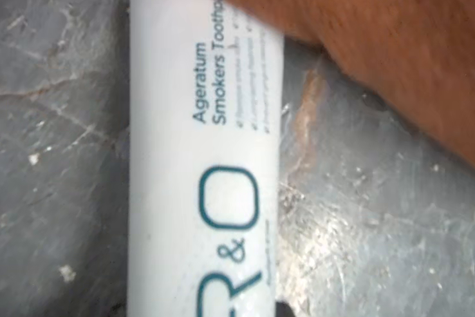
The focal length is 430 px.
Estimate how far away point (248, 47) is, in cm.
9.6
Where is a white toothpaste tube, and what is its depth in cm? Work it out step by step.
Pixel: (207, 55)
Endpoints: (129, 208), (277, 211)
Size in pixels = √((277 − 129)² + (211 − 208)²) = 148 px
Real size ≈ 2.9 cm
Depth = focal length × real size / size in pixels = 430 × 2.9 / 148 = 8.4 cm
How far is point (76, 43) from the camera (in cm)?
11.1
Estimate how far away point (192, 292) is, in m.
0.075
